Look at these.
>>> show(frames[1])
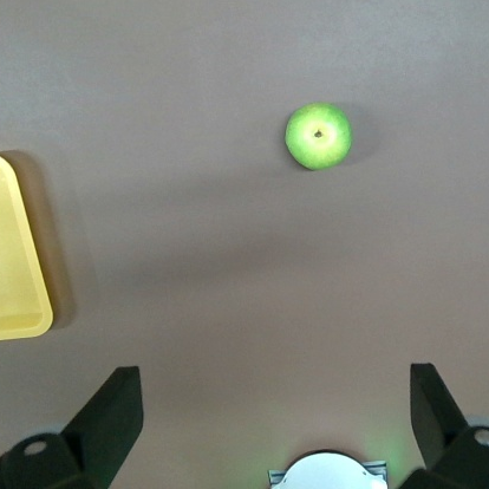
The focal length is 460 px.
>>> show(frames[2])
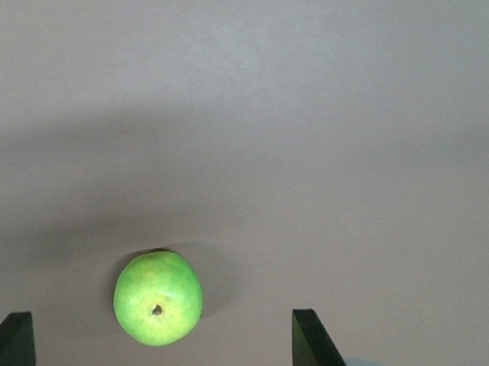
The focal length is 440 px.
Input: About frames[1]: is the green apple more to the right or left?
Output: Right.
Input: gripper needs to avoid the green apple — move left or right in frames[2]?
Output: Right.
